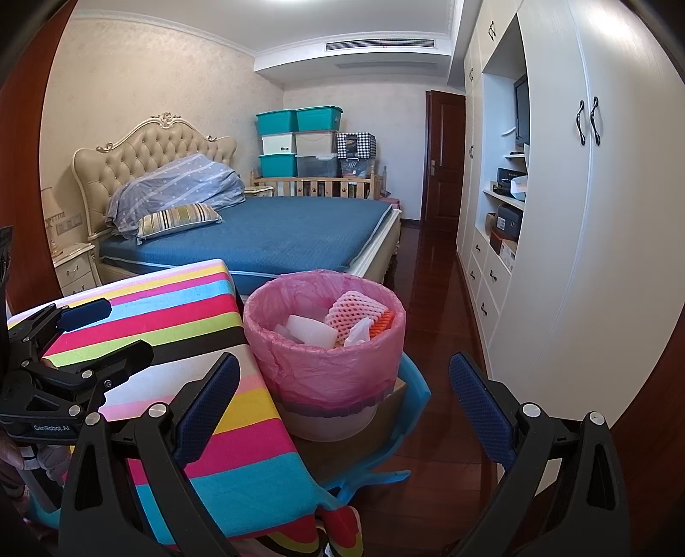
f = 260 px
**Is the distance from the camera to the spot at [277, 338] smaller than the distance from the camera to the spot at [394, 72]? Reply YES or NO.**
YES

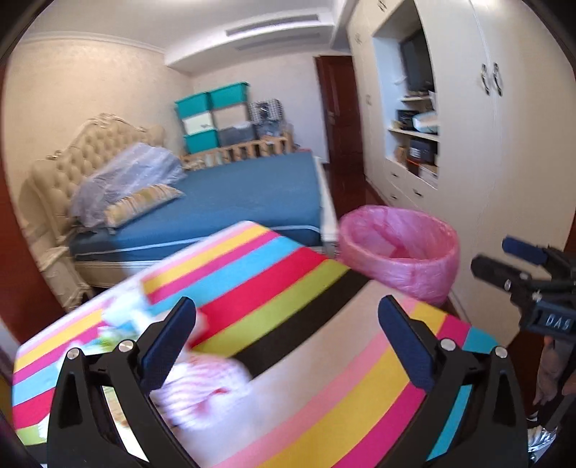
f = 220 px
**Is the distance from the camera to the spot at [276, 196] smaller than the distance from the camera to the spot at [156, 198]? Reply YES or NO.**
YES

